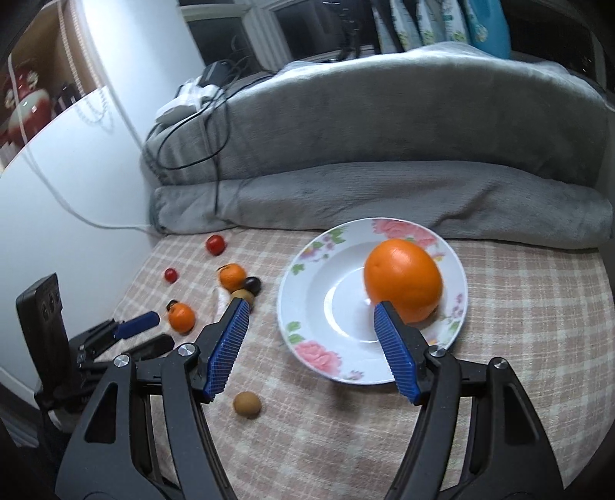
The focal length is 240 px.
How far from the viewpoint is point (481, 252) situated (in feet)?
0.727

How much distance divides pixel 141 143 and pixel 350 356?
1.917 ft

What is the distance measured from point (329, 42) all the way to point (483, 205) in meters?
0.989

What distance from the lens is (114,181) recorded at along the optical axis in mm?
375

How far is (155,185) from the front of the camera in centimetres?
47.8

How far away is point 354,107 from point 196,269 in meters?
0.333

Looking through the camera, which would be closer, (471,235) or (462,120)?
(462,120)

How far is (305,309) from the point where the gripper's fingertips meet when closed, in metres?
0.104

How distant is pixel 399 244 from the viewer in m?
0.188

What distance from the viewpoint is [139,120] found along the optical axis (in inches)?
15.42

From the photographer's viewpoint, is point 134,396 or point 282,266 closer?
point 134,396

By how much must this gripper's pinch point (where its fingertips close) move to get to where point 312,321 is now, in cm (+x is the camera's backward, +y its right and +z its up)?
(-9.1, 0.2, -3.9)

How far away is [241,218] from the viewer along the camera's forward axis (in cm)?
36.9

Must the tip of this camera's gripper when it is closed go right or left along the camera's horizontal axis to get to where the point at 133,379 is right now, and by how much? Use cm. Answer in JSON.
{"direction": "left", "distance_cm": 5.8}

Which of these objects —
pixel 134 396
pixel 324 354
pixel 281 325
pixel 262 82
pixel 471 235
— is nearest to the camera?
pixel 134 396

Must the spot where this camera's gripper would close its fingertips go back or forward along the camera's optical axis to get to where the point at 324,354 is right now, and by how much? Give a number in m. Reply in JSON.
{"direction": "forward", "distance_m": 0.056}

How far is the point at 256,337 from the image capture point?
0.801 feet

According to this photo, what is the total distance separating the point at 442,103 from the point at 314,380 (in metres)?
0.308

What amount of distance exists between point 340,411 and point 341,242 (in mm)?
179

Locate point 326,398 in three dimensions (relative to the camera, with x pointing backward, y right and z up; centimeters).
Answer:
(-17.8, 1.6, -13.8)

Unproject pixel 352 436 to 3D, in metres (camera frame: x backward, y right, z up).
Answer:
(-0.144, 0.036, -0.159)

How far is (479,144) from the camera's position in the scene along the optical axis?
203 mm

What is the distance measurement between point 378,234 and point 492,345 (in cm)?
17.4

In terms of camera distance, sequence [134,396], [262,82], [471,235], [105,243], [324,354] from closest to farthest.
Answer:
[134,396]
[324,354]
[471,235]
[262,82]
[105,243]

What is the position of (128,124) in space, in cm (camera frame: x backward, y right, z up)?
(-37.3, -41.5, 27.2)

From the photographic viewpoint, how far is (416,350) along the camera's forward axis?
72 millimetres

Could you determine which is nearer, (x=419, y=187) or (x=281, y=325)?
(x=281, y=325)
